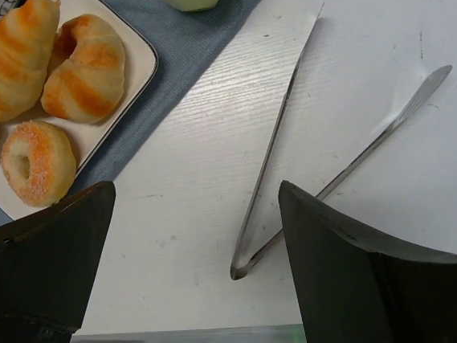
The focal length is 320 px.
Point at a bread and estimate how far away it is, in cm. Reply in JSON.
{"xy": [36, 162], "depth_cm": 30.9}
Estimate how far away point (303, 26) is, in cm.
30.8
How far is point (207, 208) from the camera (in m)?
0.34
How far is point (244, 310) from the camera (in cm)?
33.7
